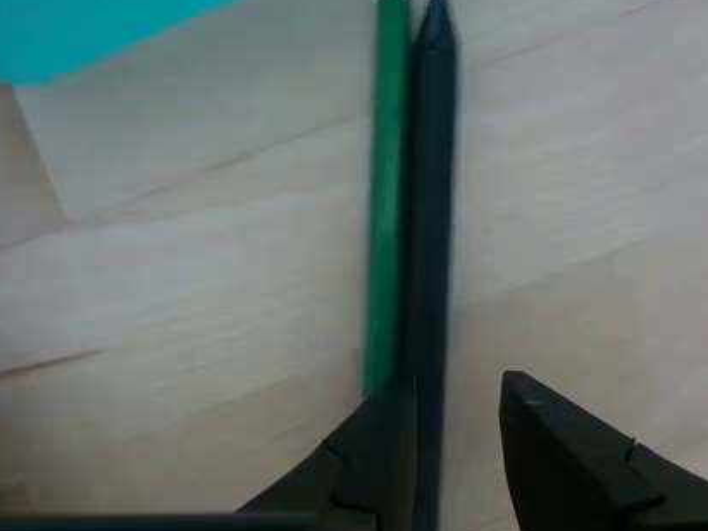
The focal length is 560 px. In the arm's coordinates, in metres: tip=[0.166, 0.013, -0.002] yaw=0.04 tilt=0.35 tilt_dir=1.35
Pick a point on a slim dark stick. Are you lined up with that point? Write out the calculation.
Slim dark stick: at (429, 156)
Spot straight below the gripper: (447, 396)
Gap right in the picture ≈ -0.003 m
Gap up in the picture ≈ 0.049 m
Picture right, in the arm's axes = (cos(yaw), sin(yaw)) = (cos(0.04), sin(0.04)) = (0.999, 0.040)
Picture up, in the arm's axes = (-sin(yaw), cos(yaw)) = (-0.040, 0.999)
Move = gap right × picture right + gap up × picture up = -0.003 × (0.999, 0.040) + 0.049 × (-0.040, 0.999) = (-0.005, 0.049) m
Goal = tip + move = (0.166, 0.013) + (-0.005, 0.049) = (0.161, 0.062) m
Distance to move = √((-0.005)² + 0.049²) = 0.049 m
Lined up (within 0.02 m)? 0.049 ≥ 0.02, so no
